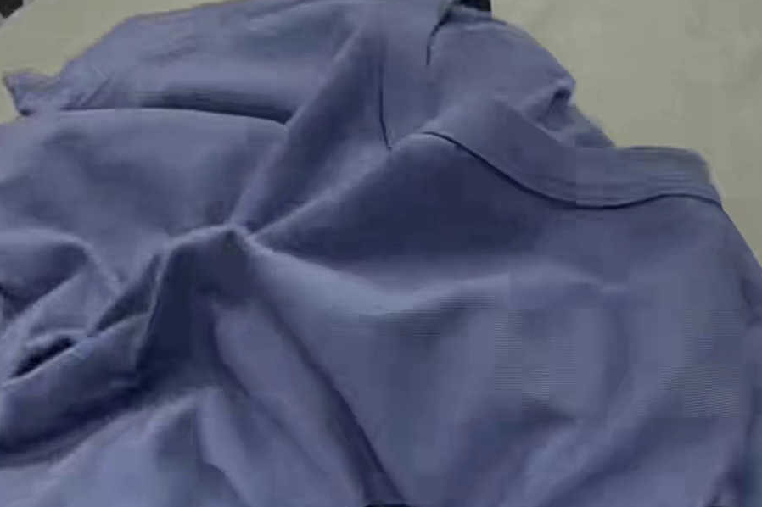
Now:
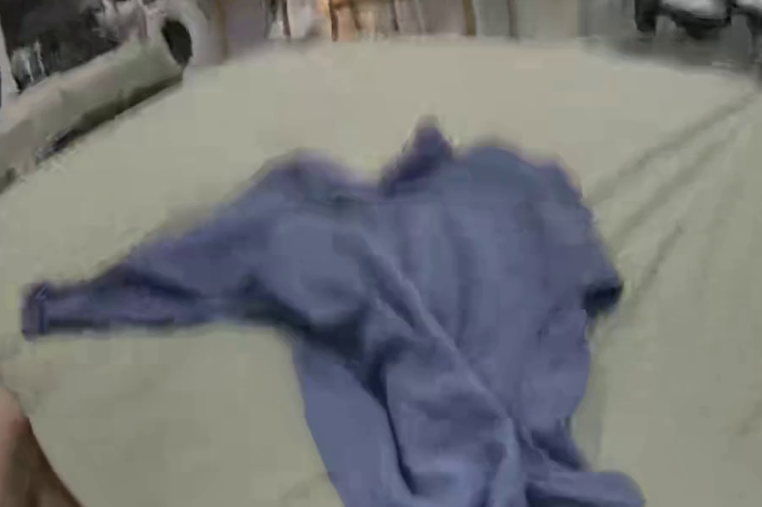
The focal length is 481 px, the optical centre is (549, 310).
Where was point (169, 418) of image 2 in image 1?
out of view
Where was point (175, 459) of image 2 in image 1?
out of view
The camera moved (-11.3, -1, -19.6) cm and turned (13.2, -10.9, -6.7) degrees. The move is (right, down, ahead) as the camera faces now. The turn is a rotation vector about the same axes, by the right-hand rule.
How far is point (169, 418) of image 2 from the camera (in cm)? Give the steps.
Same point in image 1: out of view, so can't triangulate
Estimated depth ≈ 27.9 cm
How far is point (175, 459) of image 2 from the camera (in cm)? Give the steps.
Same point in image 1: out of view, so can't triangulate
Estimated depth ≈ 25.6 cm
